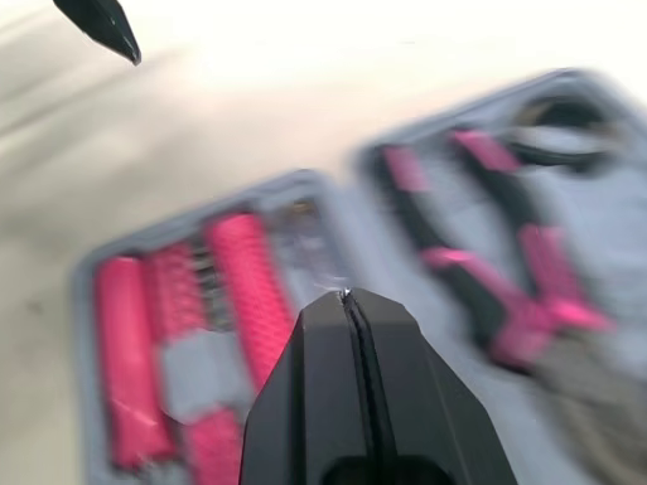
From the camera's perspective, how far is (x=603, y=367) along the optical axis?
0.504 ft

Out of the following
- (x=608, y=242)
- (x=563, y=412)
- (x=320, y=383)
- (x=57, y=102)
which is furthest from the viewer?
(x=57, y=102)

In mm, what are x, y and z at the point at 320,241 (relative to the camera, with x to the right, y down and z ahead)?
(-1, 0, 199)

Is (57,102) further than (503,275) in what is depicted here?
Yes

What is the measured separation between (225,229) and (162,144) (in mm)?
92

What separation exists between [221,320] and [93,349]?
52 millimetres

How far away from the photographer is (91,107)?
0.980ft

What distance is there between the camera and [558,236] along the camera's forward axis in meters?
0.184

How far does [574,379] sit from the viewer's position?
152 millimetres

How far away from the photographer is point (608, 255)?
0.178 metres

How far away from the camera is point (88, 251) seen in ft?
0.728

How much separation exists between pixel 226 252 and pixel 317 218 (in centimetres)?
4.0

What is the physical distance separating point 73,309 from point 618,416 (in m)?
0.200

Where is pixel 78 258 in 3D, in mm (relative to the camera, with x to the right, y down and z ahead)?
(-112, 8, 220)

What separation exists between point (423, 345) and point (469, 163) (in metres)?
0.152

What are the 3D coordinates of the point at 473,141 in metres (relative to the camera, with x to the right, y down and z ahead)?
(0.064, -0.043, 0.216)

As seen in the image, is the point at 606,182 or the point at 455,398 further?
the point at 606,182

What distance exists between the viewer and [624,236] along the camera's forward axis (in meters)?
0.181

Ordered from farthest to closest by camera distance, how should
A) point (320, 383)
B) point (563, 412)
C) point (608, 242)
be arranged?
point (608, 242) → point (563, 412) → point (320, 383)

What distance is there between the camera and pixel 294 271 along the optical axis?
0.633 feet

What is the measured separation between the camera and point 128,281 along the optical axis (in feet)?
0.656

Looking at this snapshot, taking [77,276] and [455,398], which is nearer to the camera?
[455,398]

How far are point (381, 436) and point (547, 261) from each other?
0.140 meters
